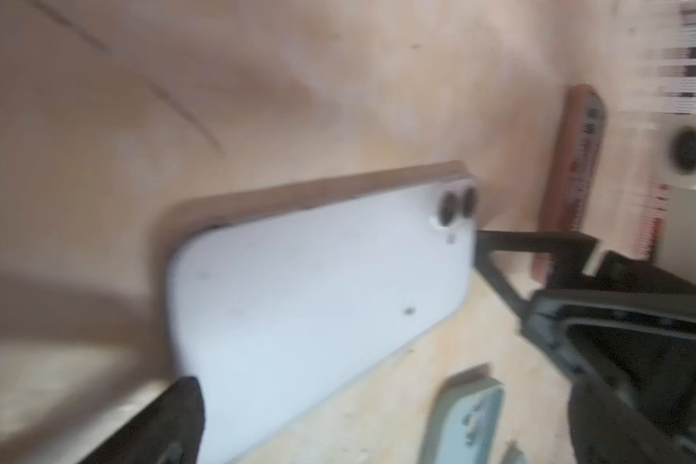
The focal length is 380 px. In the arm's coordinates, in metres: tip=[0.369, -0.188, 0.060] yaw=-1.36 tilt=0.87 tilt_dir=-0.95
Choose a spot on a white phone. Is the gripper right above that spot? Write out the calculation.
White phone: at (302, 292)
Going straight down, the gripper lands at: (285, 336)
Error right in the image ≈ 0.007 m
Error up in the image ≈ 0.012 m
Image right, in the arm's axes = (cos(yaw), sin(yaw)) = (cos(-1.36), sin(-1.36)) = (0.209, -0.978)
Image up, in the arm's axes = (-sin(yaw), cos(yaw)) = (0.978, 0.209)
Move = error right × image right + error up × image up = 0.007 × (0.209, -0.978) + 0.012 × (0.978, 0.209) = (0.013, -0.004) m
New position = tip + move = (0.369, -0.188) + (0.013, -0.004) = (0.382, -0.192) m
Distance to move = √(0.013² + (-0.004)²) = 0.014 m
Lined up (within 0.02 m)? 0.014 < 0.02, so yes
